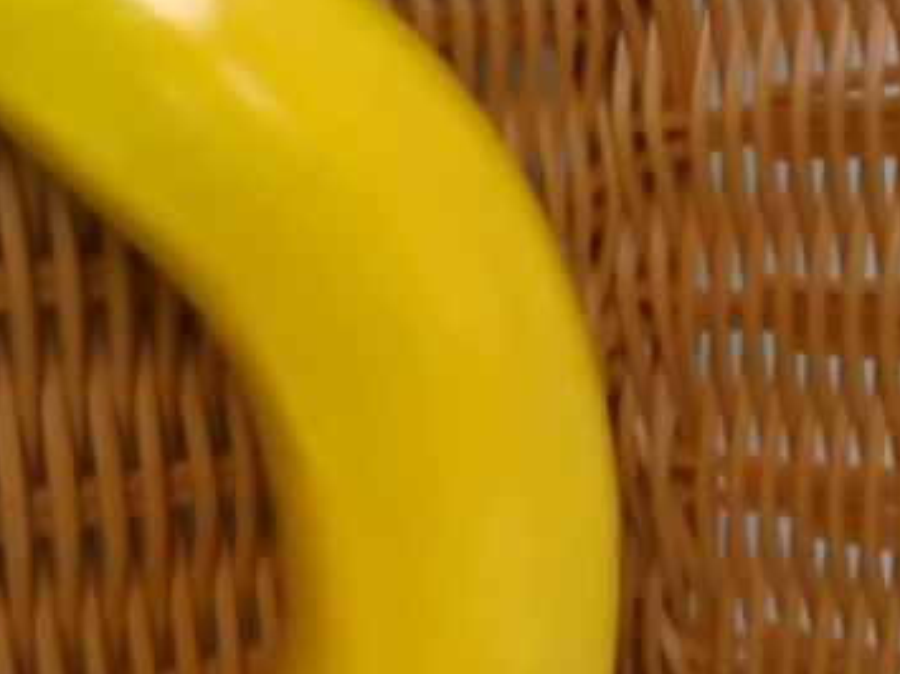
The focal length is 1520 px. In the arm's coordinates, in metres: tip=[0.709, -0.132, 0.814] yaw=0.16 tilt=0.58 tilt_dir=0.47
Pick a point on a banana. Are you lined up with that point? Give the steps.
Banana: at (384, 348)
Going straight down, the gripper lands at: (418, 455)
Error right in the image ~ -0.002 m
Error up in the image ~ 0.011 m
Image right, in the arm's axes = (cos(yaw), sin(yaw)) = (cos(0.16), sin(0.16)) = (0.987, 0.159)
Image up, in the arm's axes = (-sin(yaw), cos(yaw)) = (-0.159, 0.987)
Move = error right * image right + error up * image up = -0.002 * (0.987, 0.159) + 0.011 * (-0.159, 0.987) = (-0.004, 0.011) m
Goal = tip + move = (0.709, -0.132) + (-0.004, 0.011) = (0.705, -0.121) m
Length of the move = sqrt((-0.004)**2 + 0.011**2) = 0.012 m
Lined up (within 0.02 m)? 0.012 < 0.02, so yes
